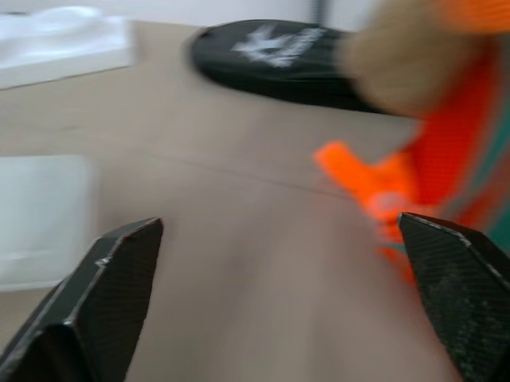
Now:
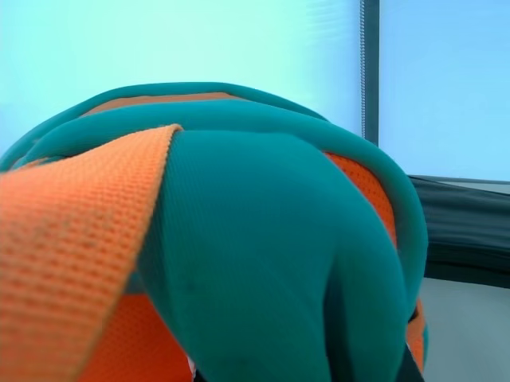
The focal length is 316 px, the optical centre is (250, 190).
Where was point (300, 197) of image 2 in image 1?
out of view
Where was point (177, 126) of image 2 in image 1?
out of view
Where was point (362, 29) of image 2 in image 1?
out of view
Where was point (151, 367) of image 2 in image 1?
out of view
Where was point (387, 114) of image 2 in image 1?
out of view
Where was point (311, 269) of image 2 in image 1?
out of view
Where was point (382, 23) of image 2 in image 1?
out of view
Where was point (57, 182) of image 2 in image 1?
out of view
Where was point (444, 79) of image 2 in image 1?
out of view
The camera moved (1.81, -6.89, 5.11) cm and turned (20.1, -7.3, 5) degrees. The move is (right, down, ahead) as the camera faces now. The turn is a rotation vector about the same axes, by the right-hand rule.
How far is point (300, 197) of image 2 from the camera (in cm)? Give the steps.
In image 1: out of view, so can't triangulate
Depth by eye ≈ 6.0 cm
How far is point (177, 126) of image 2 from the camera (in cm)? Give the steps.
In image 1: out of view, so can't triangulate
Depth by eye ≈ 5.8 cm
